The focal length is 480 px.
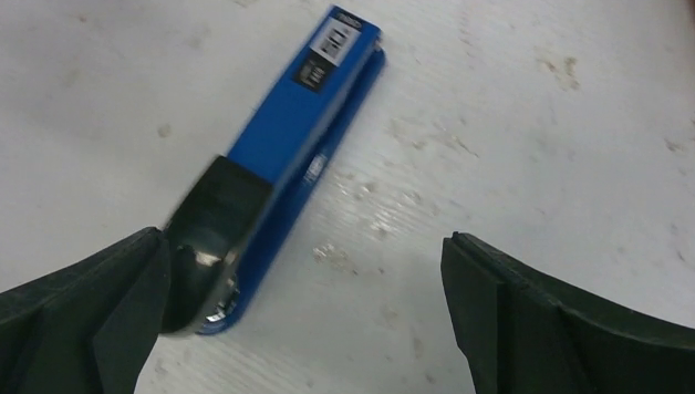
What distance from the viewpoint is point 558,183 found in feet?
0.711

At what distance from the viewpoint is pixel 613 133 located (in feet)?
0.717

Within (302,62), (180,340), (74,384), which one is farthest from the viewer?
(180,340)

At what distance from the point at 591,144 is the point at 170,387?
21.6 centimetres

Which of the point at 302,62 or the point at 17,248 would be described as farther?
the point at 17,248

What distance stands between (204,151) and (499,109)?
0.138m

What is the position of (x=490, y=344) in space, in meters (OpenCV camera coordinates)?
(0.033, 0.034, 0.114)

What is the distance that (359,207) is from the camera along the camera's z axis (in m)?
0.218

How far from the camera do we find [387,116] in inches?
8.77

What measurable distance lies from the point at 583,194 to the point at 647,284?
0.148 ft

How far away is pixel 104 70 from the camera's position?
230 millimetres

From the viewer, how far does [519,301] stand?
3.89 inches

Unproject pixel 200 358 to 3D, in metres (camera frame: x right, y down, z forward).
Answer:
(-0.065, 0.072, 0.212)

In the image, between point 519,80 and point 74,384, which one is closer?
point 74,384

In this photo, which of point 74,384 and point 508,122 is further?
point 508,122

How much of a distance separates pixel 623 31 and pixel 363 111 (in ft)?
0.407

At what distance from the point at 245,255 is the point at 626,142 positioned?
174 millimetres

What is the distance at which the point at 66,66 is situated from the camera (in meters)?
0.231

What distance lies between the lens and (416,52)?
226 millimetres

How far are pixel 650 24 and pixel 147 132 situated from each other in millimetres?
239

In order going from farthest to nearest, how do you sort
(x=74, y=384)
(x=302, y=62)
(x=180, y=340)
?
1. (x=180, y=340)
2. (x=302, y=62)
3. (x=74, y=384)

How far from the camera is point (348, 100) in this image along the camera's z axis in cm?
21.9

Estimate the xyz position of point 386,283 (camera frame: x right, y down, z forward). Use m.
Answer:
(0.017, 0.038, 0.214)
